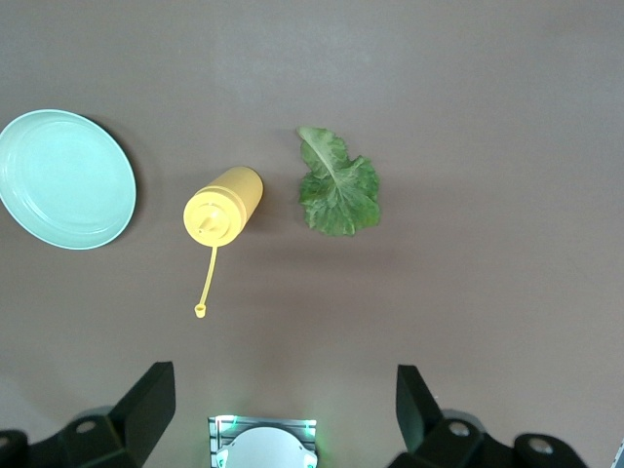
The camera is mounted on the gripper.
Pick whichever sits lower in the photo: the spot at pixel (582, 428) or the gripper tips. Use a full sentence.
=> In the photo, the spot at pixel (582, 428) appears lower than the gripper tips.
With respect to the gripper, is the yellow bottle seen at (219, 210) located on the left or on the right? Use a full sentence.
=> With respect to the fingers, the yellow bottle seen at (219, 210) is located on the left.
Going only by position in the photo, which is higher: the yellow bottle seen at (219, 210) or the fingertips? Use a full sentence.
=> In the photo, the yellow bottle seen at (219, 210) appears higher than the fingertips.
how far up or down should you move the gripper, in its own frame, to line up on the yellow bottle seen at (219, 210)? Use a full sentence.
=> In the gripper's frame, the vertical correction needed to align with the yellow bottle seen at (219, 210) is 0.059m up.
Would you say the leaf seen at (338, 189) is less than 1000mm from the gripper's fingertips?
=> yes
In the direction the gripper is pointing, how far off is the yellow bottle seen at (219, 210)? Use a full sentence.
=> The approach depth from the fingertips to the yellow bottle seen at (219, 210) is about 0.235m.
